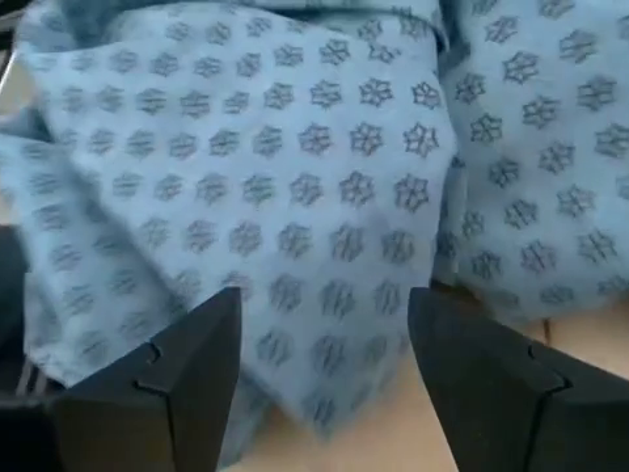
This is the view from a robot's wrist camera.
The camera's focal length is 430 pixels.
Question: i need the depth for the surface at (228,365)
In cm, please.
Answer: 8.9 centimetres

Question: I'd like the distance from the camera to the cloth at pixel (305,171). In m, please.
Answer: 0.126 metres

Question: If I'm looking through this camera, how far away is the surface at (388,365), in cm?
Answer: 13.8 centimetres

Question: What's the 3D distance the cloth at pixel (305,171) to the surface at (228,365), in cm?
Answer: 6.2 centimetres

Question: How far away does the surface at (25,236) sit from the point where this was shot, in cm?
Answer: 14.7 centimetres

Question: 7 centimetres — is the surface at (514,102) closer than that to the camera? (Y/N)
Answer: N

